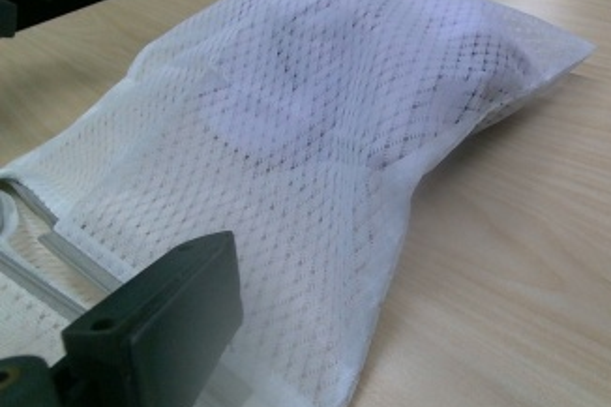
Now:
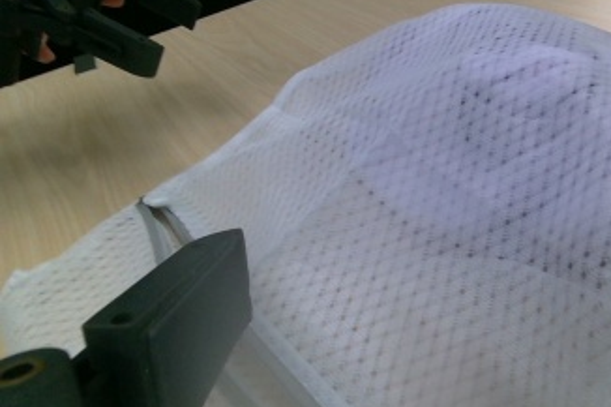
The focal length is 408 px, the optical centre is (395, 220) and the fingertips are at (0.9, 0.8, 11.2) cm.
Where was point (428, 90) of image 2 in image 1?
[241, 30]
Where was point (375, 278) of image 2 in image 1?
[199, 192]
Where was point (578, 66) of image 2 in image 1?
out of view
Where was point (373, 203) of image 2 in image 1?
[200, 135]
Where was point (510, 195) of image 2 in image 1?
[312, 106]
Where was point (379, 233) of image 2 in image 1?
[203, 156]
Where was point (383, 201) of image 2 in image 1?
[206, 129]
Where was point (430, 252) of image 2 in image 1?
[248, 164]
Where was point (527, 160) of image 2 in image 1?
[324, 75]
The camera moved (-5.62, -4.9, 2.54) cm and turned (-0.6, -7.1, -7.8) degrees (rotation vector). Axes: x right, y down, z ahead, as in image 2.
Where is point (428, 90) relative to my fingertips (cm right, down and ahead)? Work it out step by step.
In image 1: (241, 30)
Lens distortion: small
Corrected for the turn = (241, 30) rotated by (0.6, 7.1, 7.8) degrees = (322, 16)
Parallax in x = 322 - 428 = -106 px
Pixels from centre = 322 - 395 = -73 px
Depth = (focal length * move right - pixels from centre * move ahead) / parallax = (408 * (-5.62) - (-73) * 2.54) / (-106) = (-2292.96 - (-185.42)) / (-106) = -2107.54 / (-106) = 19.9 cm
Right of the camera = (x - centre x) * depth / focal length = (428 - 395) * 19.9 / 408 = 1.6 cm
Down from the camera = (y - centre y) * depth / focal length = (90 - 220) * 19.9 / 408 = -6.3 cm
From the fingertips = (right, down, depth) - fingertips = (1.6, -6.3, 19.9) - (0.9, 0.8, 11.2) = (0.7, -7.1, 8.7) cm
Between the fingers? no
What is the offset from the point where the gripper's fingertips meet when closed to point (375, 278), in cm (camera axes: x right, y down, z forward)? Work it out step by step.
In image 1: (199, 192)
Lens distortion: small
Corrected for the turn = (199, 192) rotated by (0.6, 7.1, 7.8) degrees = (263, 167)
Parallax in x = 263 - 375 = -112 px
Pixels from centre = 263 - 395 = -132 px
Depth = (focal length * move right - pixels from centre * move ahead) / parallax = (408 * (-5.62) - (-132) * 2.54) / (-112) = (-2292.96 - (-335.28)) / (-112) = -1957.68 / (-112) = 17.5 cm
Right of the camera = (x - centre x) * depth / focal length = (375 - 395) * 17.5 / 408 = -0.9 cm
Down from the camera = (y - centre y) * depth / focal length = (278 - 220) * 17.5 / 408 = 2.5 cm
From the fingertips = (right, down, depth) - fingertips = (-0.9, 2.5, 17.5) - (0.9, 0.8, 11.2) = (-1.8, 1.7, 6.3) cm
Between the fingers? no
